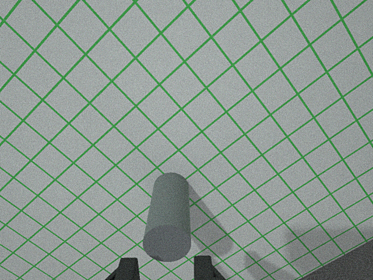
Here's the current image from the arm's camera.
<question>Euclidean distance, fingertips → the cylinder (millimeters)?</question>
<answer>23 millimetres</answer>
